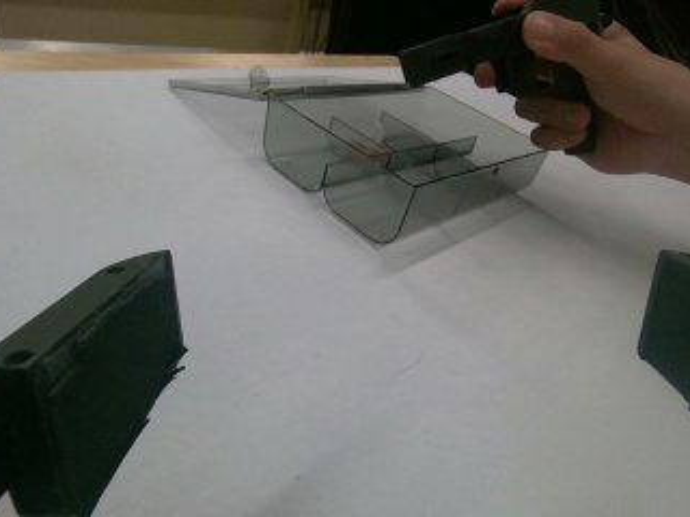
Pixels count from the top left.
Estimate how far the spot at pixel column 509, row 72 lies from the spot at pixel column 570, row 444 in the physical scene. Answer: 235 mm
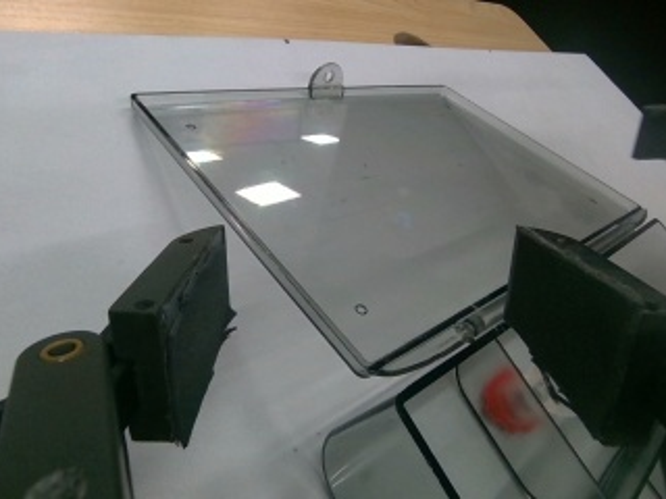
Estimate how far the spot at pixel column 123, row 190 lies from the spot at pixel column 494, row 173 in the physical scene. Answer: 189 mm
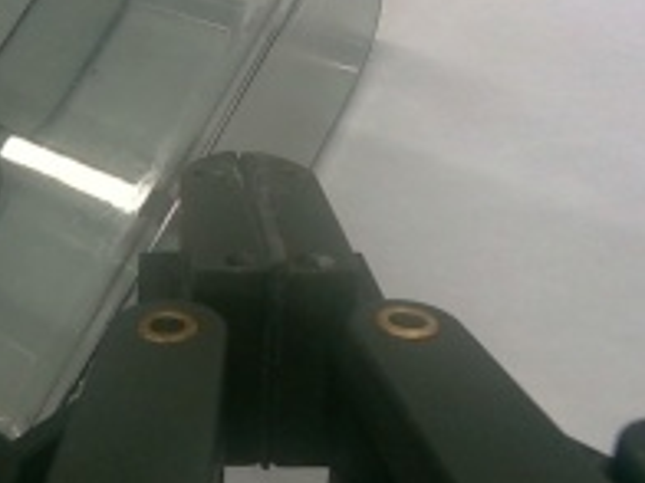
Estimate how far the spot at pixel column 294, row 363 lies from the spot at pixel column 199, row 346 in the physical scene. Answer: 16 mm
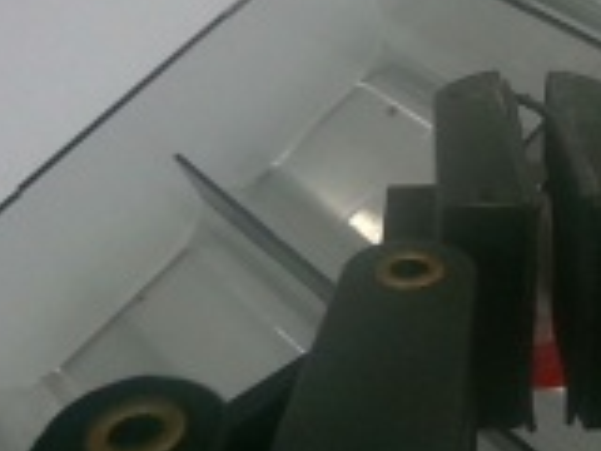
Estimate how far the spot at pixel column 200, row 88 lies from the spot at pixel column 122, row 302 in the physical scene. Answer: 54 mm
